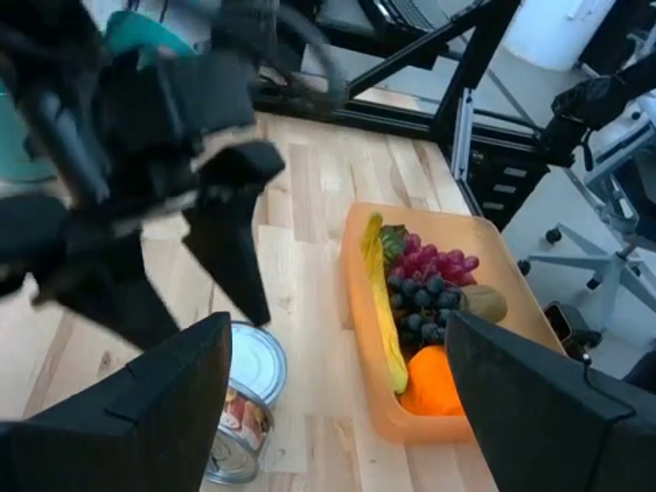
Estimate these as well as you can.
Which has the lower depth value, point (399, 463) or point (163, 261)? Point (399, 463)
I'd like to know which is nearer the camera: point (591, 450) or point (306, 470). Point (591, 450)
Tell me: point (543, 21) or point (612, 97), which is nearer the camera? Point (612, 97)
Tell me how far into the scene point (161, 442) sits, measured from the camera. Roughly 2.5in
